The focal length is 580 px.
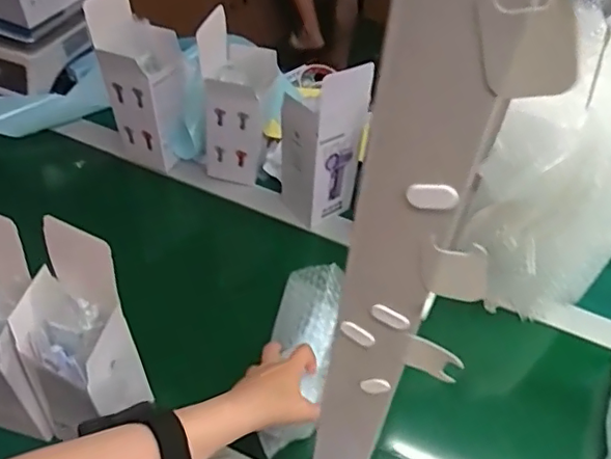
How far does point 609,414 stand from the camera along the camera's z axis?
2.023 feet

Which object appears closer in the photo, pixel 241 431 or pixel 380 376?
pixel 380 376

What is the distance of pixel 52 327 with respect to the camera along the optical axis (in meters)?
0.510

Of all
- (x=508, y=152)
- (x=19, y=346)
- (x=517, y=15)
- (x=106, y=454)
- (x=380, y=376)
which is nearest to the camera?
(x=517, y=15)

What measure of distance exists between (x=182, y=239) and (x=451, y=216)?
33.02 inches

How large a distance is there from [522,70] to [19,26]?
91.5 cm

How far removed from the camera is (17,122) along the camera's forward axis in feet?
2.979

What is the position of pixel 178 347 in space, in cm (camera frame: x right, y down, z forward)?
(-22.9, 21.4, 106.6)

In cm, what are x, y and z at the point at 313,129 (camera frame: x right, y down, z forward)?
(1.1, -12.5, 71.9)

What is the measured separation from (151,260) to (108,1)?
458 millimetres

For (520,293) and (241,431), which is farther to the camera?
(520,293)

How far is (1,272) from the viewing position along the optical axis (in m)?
0.511

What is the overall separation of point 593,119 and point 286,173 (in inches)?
15.45

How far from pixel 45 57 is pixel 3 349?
556mm

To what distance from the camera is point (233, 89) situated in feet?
2.324

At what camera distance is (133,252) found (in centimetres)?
103.0

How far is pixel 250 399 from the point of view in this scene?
0.513m

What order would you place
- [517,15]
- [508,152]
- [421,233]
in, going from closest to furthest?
[517,15] → [421,233] → [508,152]

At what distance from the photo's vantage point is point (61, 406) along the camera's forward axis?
53.3 cm

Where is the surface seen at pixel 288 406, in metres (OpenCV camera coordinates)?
(-0.014, 0.158, 0.519)

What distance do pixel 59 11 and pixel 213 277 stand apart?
0.490 meters

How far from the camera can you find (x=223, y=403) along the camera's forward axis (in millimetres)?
503
